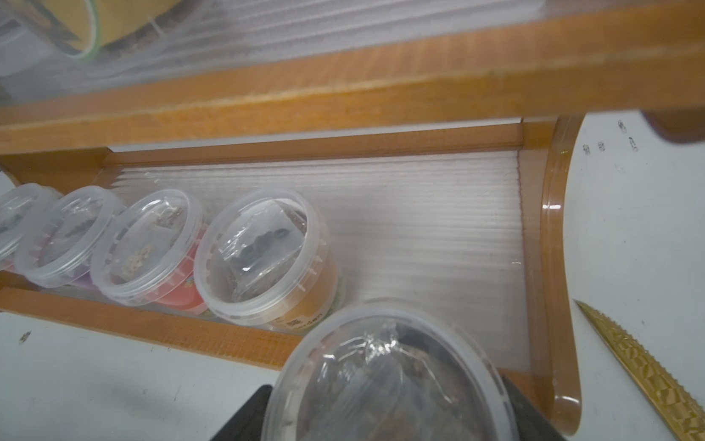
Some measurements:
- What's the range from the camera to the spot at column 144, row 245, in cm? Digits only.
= 17.0
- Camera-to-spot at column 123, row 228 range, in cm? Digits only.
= 17.8
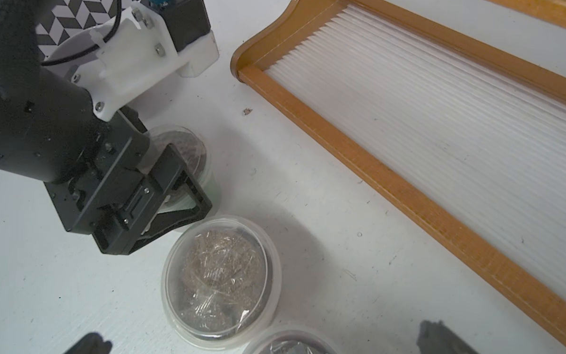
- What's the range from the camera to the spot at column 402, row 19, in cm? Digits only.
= 36.9
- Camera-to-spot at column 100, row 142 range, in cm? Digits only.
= 16.6
